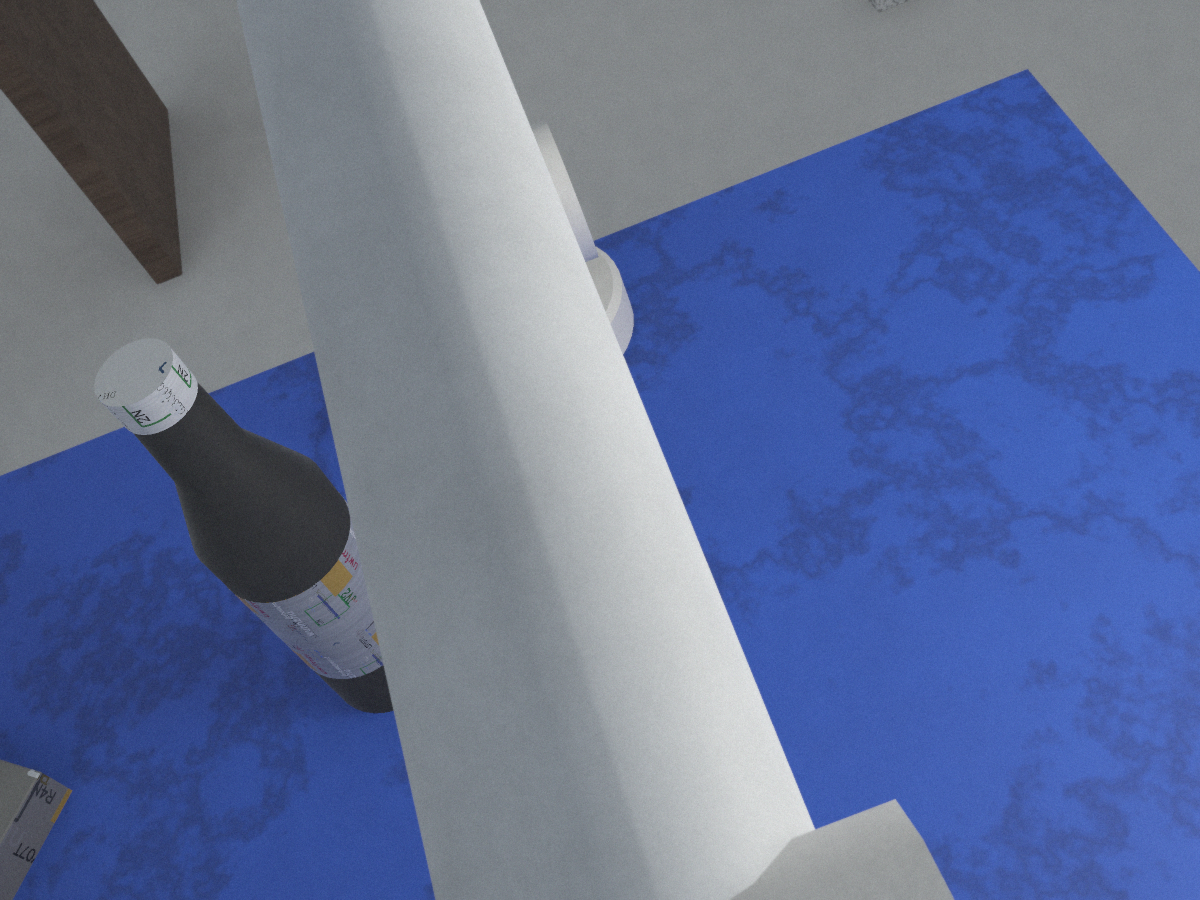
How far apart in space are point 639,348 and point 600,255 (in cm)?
5.6

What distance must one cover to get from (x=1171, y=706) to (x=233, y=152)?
6.041 feet

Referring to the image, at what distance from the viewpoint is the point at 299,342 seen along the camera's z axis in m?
1.74

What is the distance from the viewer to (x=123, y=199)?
1764 millimetres

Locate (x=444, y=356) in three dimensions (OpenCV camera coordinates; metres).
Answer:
(-0.026, -0.015, 0.206)

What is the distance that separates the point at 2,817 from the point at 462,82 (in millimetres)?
491

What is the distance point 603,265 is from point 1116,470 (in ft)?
0.93

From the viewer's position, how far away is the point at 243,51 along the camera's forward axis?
220.4 centimetres

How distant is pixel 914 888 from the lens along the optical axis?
5.73 inches

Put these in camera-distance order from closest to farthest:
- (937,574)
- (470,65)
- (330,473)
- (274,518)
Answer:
1. (470,65)
2. (274,518)
3. (937,574)
4. (330,473)

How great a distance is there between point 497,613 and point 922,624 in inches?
16.20

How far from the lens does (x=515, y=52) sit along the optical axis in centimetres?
199.8

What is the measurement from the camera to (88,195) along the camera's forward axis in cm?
174.4

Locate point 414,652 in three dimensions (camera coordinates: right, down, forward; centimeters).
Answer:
(-2.8, 3.0, 18.5)

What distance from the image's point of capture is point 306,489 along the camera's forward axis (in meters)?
0.49

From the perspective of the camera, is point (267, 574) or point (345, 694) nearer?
point (267, 574)

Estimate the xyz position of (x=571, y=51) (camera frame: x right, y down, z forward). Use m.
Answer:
(-0.045, -0.628, 1.963)

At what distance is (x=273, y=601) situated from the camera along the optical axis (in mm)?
508

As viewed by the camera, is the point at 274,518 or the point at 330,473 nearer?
the point at 274,518

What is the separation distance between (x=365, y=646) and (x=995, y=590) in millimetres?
281

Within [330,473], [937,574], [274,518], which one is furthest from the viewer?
[330,473]

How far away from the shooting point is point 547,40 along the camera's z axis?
199.5cm

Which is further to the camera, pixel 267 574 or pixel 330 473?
pixel 330 473
